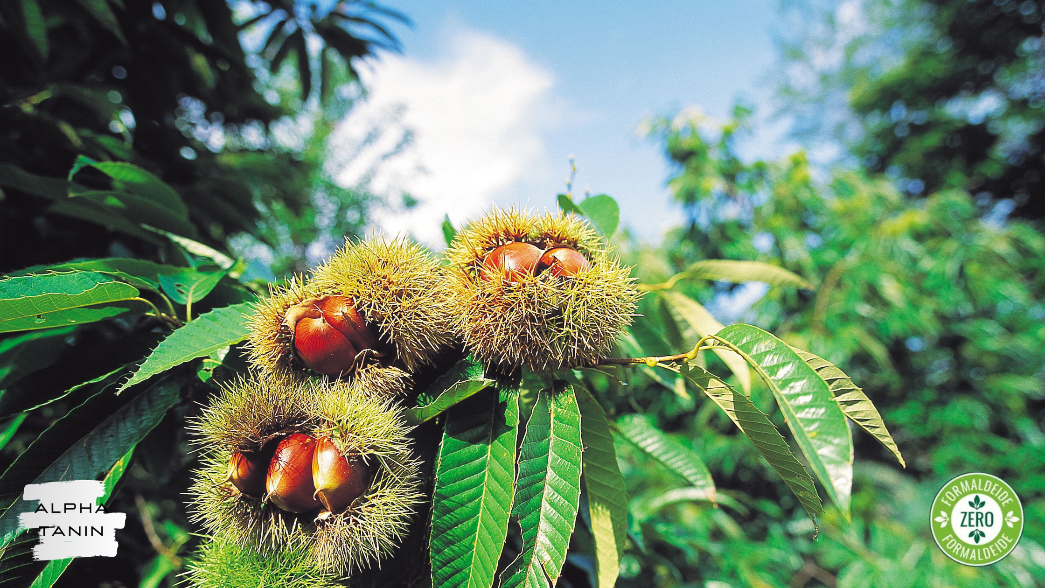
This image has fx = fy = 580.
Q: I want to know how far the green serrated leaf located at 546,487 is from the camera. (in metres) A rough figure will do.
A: 0.21 m.
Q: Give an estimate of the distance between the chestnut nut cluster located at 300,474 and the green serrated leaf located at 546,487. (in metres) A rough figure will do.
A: 0.08 m.
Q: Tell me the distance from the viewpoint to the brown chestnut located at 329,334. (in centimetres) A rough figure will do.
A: 21 cm.
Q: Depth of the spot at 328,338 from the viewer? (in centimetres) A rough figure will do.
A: 21 cm.
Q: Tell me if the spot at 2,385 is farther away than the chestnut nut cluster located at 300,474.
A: Yes.
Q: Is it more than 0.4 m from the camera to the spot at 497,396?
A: No.
